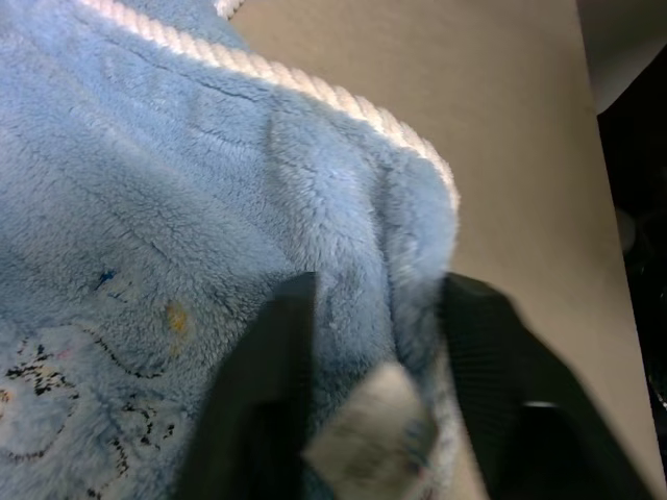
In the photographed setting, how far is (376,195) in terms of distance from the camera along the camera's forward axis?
0.11m

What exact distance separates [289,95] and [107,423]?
0.09 metres

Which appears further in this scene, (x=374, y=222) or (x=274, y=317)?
(x=374, y=222)

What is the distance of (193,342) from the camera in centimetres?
9.5

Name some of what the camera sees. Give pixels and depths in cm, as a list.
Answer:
- small white label (370,427): 7.7 cm

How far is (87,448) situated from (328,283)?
0.06m

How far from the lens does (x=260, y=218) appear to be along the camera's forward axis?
0.357ft

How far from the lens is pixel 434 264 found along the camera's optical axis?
3.80 inches

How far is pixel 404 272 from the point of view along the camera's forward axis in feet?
0.32

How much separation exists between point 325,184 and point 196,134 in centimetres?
4.2

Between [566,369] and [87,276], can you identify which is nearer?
[566,369]

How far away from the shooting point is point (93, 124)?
115mm

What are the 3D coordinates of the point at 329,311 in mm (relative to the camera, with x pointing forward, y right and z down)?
(97, -1, 14)

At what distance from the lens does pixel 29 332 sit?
0.312ft

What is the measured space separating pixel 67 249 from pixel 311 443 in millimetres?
78

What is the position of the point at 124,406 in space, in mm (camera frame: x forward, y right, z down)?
(89, -46, 34)

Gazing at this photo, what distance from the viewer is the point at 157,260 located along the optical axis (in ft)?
0.34
